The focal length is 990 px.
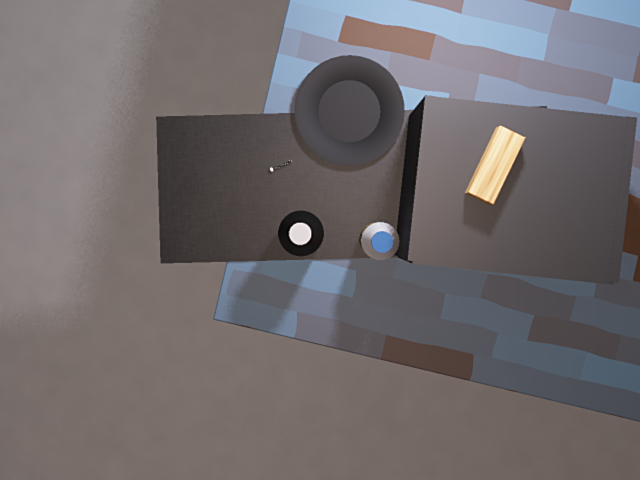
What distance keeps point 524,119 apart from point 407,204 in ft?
0.67

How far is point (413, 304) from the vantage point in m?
1.54

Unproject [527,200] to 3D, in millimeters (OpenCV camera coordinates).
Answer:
(271, -52, 1293)

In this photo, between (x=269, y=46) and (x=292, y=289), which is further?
(x=269, y=46)

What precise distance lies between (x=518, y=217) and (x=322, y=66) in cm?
41.2

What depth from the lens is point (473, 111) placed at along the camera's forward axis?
1.29 meters

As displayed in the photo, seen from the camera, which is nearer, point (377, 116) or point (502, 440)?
point (377, 116)

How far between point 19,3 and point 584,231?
5.569 ft

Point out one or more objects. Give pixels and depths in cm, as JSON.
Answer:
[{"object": "plate", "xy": [349, 110], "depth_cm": 152.6}]

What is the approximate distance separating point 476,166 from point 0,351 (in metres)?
1.59

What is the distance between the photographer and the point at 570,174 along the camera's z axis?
1293 mm

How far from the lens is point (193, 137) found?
1531mm

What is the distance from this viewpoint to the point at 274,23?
2.46 metres

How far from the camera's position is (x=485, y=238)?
1.29m

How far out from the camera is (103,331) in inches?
97.33

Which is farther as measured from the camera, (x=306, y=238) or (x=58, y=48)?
(x=58, y=48)

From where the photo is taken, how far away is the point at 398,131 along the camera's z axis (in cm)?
151.7

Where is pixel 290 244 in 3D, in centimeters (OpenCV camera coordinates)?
(-4.1, 0.6, 139.3)
